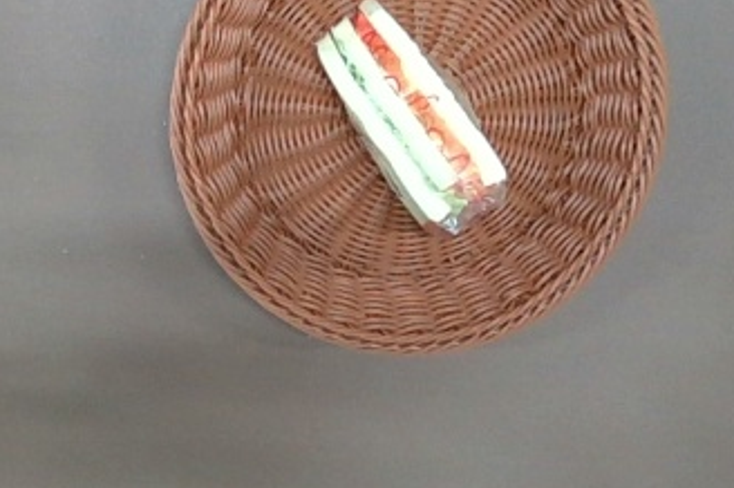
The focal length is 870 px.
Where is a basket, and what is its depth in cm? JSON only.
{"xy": [271, 233], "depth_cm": 57.1}
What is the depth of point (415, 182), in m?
0.465
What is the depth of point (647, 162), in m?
0.516
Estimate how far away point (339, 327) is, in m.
0.554
